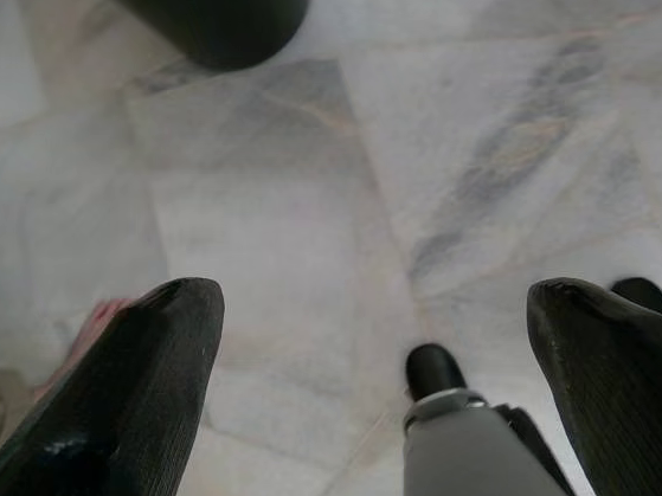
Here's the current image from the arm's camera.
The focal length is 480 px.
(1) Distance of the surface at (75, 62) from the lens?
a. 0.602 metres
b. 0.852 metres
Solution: b
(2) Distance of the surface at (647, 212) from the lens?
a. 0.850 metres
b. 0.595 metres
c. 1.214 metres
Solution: b
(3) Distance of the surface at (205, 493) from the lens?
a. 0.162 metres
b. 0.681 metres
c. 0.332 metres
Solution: b
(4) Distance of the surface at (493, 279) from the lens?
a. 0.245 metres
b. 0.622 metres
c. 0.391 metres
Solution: b
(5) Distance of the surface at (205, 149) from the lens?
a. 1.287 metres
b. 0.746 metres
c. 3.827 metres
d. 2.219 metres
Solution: b
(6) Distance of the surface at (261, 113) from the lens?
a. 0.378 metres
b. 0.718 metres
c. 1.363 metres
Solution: b
